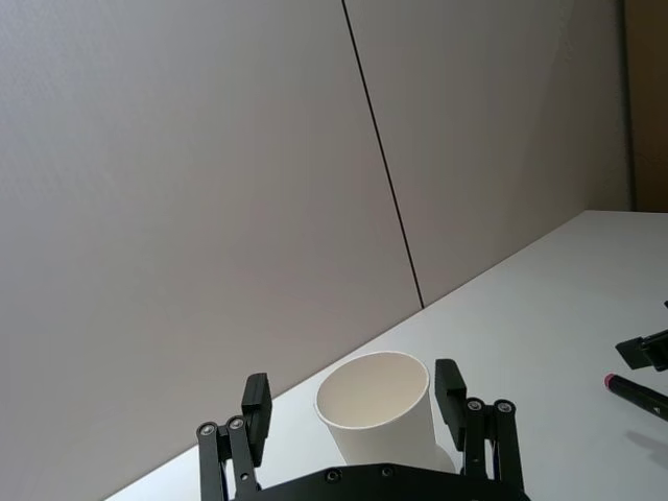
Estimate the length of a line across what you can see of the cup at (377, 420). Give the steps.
Actual size: about 7.1 cm
Edge pixels: (331, 433), (430, 407)
Size in pixels = sqrt((430 - 331)^2 + (433 - 407)^2) = 102 px
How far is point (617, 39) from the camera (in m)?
0.710
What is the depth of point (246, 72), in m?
0.458
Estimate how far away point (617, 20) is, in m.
0.703
